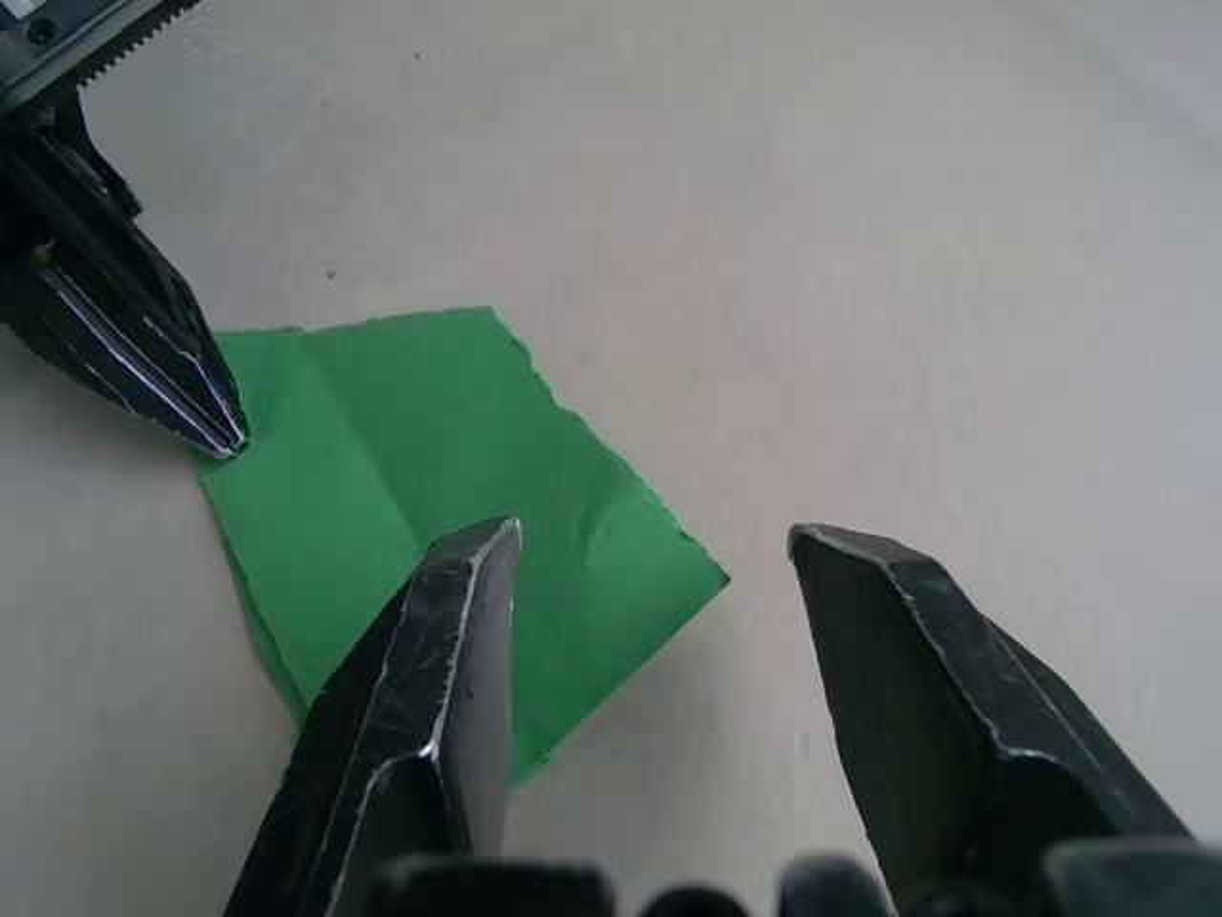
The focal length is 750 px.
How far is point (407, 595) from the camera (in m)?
0.073
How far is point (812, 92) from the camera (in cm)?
16.8
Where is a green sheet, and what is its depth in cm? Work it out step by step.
Location: (409, 428)
Edges: (263, 655), (552, 399)
Size in the image = √((552 - 263)² + (655 - 399)²) = 386 px
Real size ≈ 7.4 cm
Depth = focal length × real size / size in the image = 750 × 7.4 / 386 = 14.4 cm
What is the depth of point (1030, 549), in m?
0.122
